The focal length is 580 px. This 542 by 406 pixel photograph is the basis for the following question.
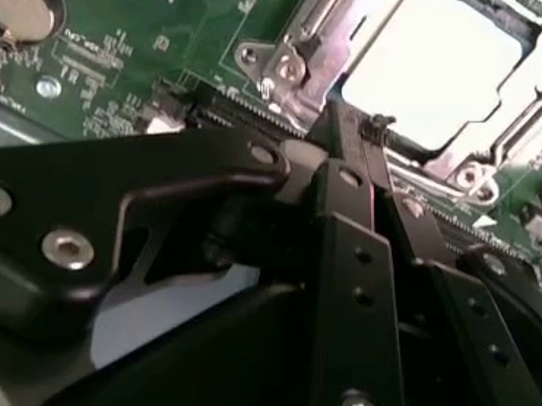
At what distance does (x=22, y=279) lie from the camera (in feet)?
0.22

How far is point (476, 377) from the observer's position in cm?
7.8

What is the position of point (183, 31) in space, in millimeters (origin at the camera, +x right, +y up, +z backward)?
(-27, 53, -178)

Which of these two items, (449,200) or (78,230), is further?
(449,200)

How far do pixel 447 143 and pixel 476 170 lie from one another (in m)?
0.01

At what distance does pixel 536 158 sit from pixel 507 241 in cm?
3.7

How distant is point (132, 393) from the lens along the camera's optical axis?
2.54 inches

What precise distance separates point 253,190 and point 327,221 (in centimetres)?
1.5

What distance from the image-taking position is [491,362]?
8.0 cm

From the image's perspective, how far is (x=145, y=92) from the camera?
0.633 feet

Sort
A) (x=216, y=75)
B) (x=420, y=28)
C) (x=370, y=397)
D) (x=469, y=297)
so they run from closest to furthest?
1. (x=370, y=397)
2. (x=469, y=297)
3. (x=420, y=28)
4. (x=216, y=75)

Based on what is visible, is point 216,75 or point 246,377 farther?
point 216,75

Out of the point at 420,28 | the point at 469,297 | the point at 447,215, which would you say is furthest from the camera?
the point at 447,215

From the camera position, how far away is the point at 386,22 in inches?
6.32

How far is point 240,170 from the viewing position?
0.337 ft

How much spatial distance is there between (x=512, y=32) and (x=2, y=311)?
14.8 centimetres

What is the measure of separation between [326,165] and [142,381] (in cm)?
6.5

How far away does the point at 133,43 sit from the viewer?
18.3 cm

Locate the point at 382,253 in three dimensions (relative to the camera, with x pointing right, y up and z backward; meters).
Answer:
(0.019, -0.008, -0.096)

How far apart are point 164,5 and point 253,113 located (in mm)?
44

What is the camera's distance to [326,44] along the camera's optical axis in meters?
0.17

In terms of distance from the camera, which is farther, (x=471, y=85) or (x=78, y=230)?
(x=471, y=85)

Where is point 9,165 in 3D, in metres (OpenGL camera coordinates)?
(-0.035, 0.005, -0.080)
